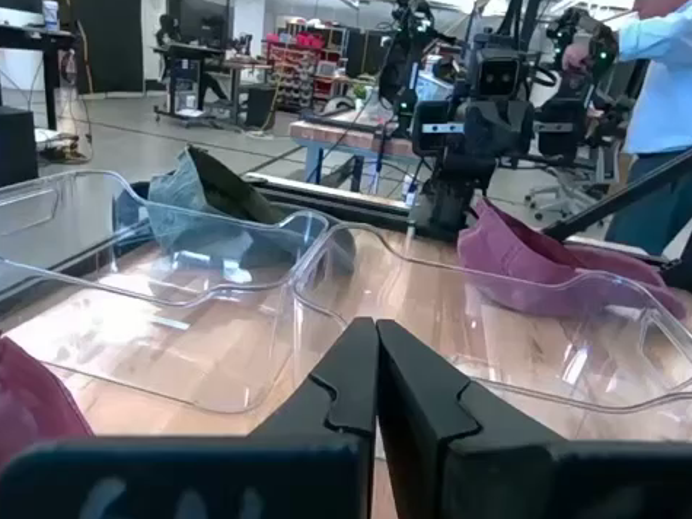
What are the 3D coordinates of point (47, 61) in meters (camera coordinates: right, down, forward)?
(-2.166, -1.432, 3.367)

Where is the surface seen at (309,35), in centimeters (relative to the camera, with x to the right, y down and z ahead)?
(-35.4, -216.4, 455.5)

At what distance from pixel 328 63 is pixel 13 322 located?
4.647m

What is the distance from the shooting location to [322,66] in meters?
4.604

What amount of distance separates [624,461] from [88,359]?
0.381m

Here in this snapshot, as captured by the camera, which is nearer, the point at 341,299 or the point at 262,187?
the point at 341,299

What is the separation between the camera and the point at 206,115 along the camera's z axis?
16.225ft

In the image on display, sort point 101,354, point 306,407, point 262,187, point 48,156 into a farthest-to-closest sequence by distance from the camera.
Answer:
point 48,156 → point 262,187 → point 101,354 → point 306,407

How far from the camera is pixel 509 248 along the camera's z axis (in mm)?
558

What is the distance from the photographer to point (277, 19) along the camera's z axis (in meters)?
4.584

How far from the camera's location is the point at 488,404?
0.067m

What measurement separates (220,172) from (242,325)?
0.325m

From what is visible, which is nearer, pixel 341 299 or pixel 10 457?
pixel 10 457

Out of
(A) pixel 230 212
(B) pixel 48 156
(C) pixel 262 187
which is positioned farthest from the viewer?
(B) pixel 48 156

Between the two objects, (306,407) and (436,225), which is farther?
(436,225)

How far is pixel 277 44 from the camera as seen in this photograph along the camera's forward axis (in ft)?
15.231

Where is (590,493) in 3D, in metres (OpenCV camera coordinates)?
(0.019, 0.018, 0.037)

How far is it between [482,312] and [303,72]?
460.1cm

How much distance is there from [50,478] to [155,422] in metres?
0.300

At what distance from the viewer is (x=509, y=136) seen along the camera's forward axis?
1.695 feet

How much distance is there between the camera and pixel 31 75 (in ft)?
11.291

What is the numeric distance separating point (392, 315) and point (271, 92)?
15.311 ft

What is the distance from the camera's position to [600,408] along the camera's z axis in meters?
0.362
